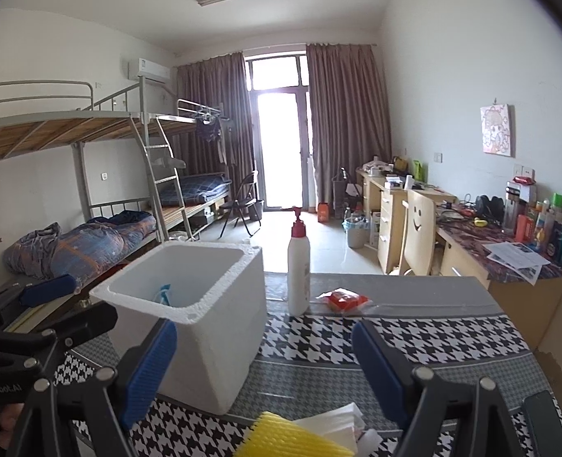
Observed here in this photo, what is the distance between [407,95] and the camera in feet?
7.847

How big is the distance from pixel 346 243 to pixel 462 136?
1689 millimetres

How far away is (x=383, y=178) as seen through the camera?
241.4 centimetres

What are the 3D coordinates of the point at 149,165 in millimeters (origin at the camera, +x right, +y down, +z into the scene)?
(-990, -506, 1699)

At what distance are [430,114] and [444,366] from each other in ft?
7.751

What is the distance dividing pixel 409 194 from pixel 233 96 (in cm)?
325.6

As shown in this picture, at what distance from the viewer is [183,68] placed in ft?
11.262

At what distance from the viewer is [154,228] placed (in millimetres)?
1963

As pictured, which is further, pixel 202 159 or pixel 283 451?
pixel 202 159

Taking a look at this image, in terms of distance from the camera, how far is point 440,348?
31.7cm

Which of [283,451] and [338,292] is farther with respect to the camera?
[338,292]

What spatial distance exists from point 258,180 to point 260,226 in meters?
0.898

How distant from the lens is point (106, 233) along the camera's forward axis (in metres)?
1.294

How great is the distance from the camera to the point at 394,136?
312.9cm

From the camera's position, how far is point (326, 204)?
3496 mm

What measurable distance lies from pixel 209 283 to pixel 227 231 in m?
2.978

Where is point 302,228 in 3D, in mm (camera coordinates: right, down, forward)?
(35, -1, 414)

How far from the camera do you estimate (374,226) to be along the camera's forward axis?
2492 mm

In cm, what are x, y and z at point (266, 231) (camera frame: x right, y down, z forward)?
(-18.4, 4.1, 319.2)

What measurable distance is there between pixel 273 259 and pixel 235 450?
2.232 metres

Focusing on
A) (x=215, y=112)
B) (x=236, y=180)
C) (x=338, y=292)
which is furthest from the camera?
(x=236, y=180)

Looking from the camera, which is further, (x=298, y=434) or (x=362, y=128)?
(x=362, y=128)

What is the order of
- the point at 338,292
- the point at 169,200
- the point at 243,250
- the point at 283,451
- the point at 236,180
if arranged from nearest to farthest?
the point at 283,451 < the point at 243,250 < the point at 338,292 < the point at 169,200 < the point at 236,180
